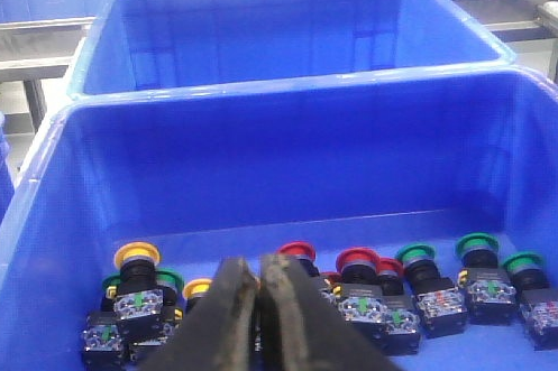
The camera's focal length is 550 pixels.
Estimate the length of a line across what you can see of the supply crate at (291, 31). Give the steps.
True span ≈ 42.9 cm
Edges: (81, 50), (475, 21)
Span in the image = √((475 − 81)² + (50 − 21)²) = 395 px
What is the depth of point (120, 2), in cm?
74.5
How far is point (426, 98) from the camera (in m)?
0.503
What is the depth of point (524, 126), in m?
0.494
